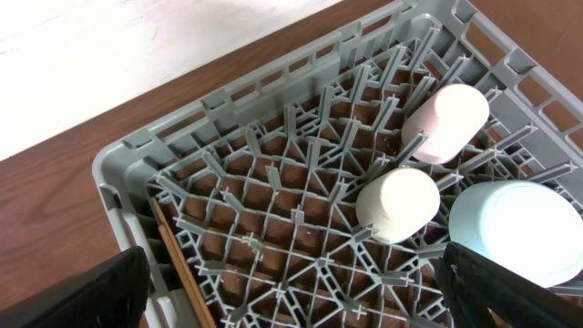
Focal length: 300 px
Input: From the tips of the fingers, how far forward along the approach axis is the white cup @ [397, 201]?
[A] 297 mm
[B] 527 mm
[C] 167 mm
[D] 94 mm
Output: [C] 167 mm
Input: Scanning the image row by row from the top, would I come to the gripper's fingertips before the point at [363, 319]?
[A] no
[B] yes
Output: [B] yes
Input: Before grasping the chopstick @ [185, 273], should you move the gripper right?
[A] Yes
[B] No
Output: [B] No
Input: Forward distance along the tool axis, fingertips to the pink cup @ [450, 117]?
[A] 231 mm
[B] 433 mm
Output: [A] 231 mm
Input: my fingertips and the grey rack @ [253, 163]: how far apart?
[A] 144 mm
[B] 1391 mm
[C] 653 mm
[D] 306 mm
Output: [D] 306 mm
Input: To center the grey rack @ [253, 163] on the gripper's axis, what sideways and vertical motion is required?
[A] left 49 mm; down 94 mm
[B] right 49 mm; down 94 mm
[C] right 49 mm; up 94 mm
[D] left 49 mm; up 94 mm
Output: [A] left 49 mm; down 94 mm
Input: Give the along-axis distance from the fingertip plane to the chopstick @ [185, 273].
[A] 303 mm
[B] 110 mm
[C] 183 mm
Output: [C] 183 mm
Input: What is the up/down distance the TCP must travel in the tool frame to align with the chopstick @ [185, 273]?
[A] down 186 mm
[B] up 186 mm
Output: [A] down 186 mm
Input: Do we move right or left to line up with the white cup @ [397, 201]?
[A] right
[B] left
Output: [A] right
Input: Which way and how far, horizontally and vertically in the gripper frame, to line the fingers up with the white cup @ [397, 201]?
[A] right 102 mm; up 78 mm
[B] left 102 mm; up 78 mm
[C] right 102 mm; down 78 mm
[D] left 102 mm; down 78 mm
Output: [C] right 102 mm; down 78 mm
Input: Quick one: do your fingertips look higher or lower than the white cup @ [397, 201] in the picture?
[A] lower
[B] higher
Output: [A] lower
